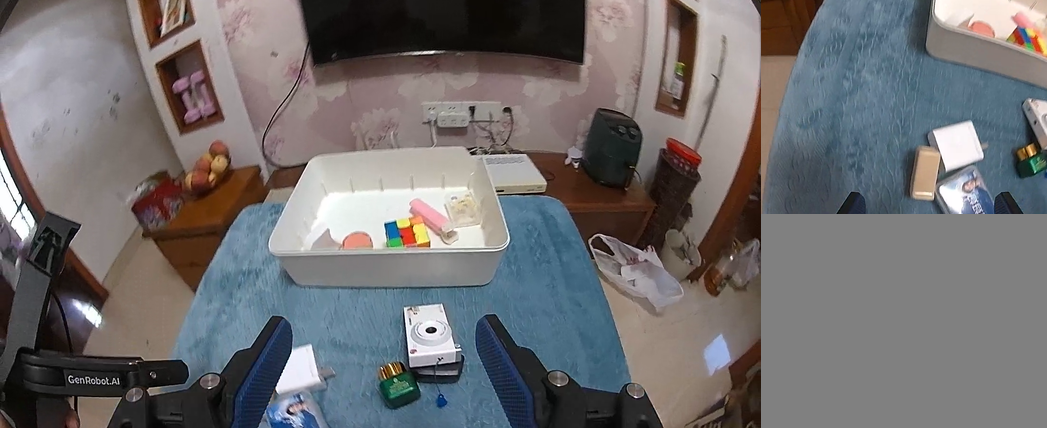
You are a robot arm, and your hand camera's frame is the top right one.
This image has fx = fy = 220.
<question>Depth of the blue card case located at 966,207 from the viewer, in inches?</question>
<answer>I'd estimate 9.5 inches.</answer>
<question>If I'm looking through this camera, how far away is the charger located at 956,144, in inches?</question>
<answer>The camera is 10.3 inches from the charger located at 956,144.</answer>
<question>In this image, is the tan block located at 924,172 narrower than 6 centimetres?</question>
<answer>yes</answer>
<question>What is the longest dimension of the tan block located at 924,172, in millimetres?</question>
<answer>Roughly 61 millimetres.</answer>
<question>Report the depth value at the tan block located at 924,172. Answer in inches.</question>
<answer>Depth: 9.3 inches.</answer>
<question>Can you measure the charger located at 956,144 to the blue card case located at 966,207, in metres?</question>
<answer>approx 0.076 metres</answer>
